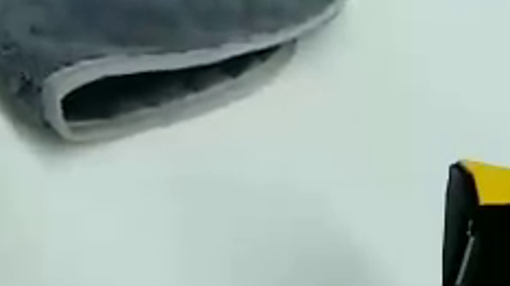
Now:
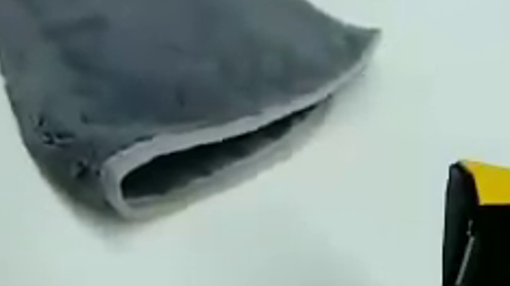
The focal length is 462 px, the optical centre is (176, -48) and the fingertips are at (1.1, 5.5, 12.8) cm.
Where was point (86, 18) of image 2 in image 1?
out of view
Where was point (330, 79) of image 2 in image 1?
[295, 23]
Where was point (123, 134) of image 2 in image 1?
[70, 50]
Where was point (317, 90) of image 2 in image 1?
[280, 32]
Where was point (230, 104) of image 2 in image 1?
[187, 33]
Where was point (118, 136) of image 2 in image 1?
[65, 52]
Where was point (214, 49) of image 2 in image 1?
out of view
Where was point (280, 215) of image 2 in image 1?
[235, 156]
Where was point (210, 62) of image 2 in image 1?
out of view
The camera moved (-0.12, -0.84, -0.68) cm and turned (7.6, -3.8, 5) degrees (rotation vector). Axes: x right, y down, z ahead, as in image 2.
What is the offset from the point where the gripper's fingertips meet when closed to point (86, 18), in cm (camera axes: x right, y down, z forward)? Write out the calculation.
Match in image 1: out of view, so can't triangulate
Depth ≈ 23.5 cm
Right of the camera = (x - centre x) × depth / focal length = (86 - 176) × 23.5 / 462 = -4.6 cm
Down from the camera = (y - centre y) × depth / focal length = (18 - (-48)) × 23.5 / 462 = 3.4 cm
From the fingertips = (right, down, depth) - fingertips = (-4.6, 3.4, 23.5) - (1.1, 5.5, 12.8) = (-5.7, -2.1, 10.7) cm
Between the fingers? no
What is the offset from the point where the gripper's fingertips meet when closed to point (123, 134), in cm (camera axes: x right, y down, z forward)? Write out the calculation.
Match in image 1: (70, 50)
Lens distortion: too large to triangulate
Depth ≈ 15.6 cm
Right of the camera ≈ -1.9 cm
Down from the camera ≈ 6.5 cm
From the fingertips = (right, down, depth) - fingertips = (-1.9, 6.5, 15.6) - (1.1, 5.5, 12.8) = (-3.0, 1.0, 2.8) cm
Between the fingers? no
